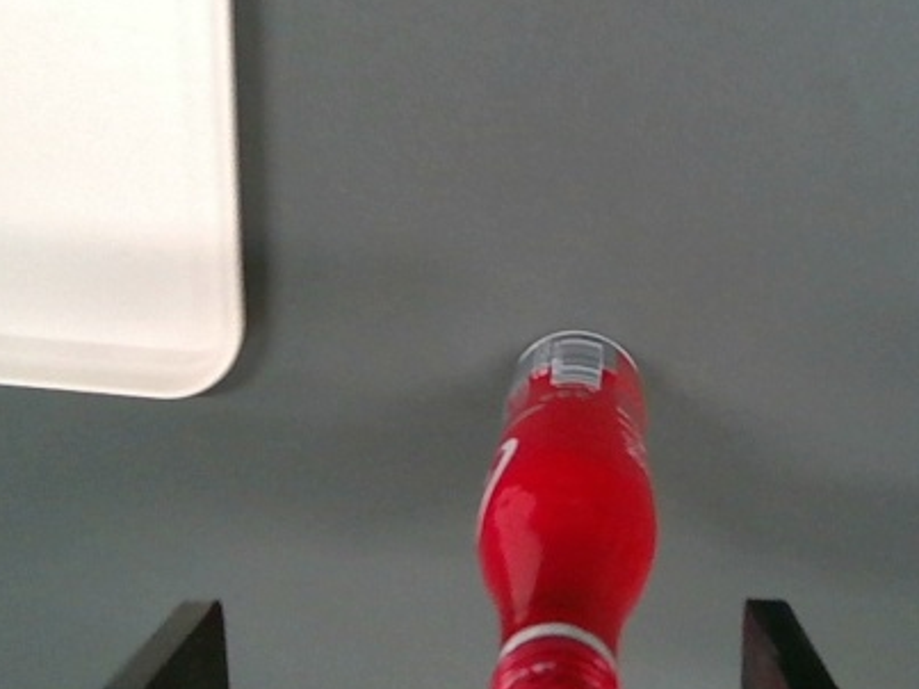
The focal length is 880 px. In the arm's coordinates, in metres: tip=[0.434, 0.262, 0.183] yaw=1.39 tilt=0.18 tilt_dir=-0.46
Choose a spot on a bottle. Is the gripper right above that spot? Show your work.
Bottle: at (566, 566)
Going straight down, the gripper lands at: (532, 299)
Error right in the picture ≈ 0.016 m
Error up in the picture ≈ -0.031 m
Picture right, in the arm's axes = (cos(yaw), sin(yaw)) = (cos(1.39), sin(1.39)) = (0.180, 0.984)
Picture up, in the arm's axes = (-sin(yaw), cos(yaw)) = (-0.984, 0.180)
Move = error right * picture right + error up * picture up = 0.016 * (0.180, 0.984) + (-0.031) * (-0.984, 0.180) = (0.033, 0.010) m
Goal = tip + move = (0.434, 0.262) + (0.033, 0.010) = (0.467, 0.272) m
Length of the move = sqrt(0.033^2 + 0.010^2) = 0.034 m
Lined up (within 0.02 m)? 0.034 >= 0.02, so no
